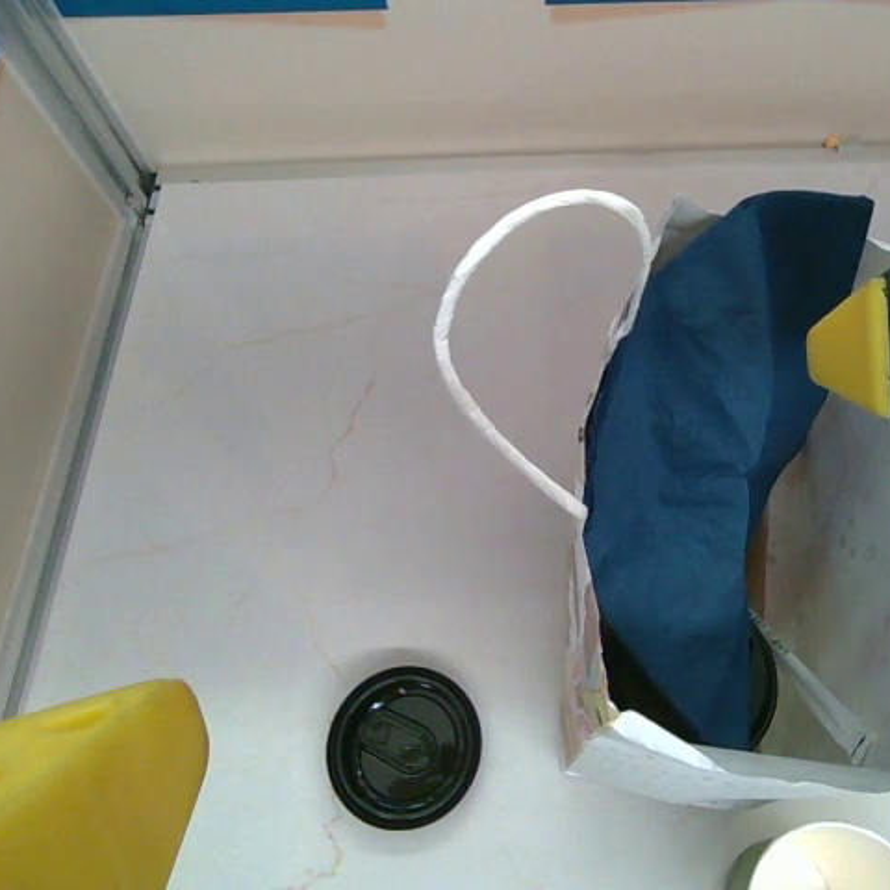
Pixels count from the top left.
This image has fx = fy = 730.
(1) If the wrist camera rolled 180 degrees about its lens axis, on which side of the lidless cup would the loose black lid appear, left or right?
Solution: Right
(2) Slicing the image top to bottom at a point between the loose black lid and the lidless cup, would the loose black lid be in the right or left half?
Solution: Left
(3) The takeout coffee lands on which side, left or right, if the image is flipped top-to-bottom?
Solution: Right
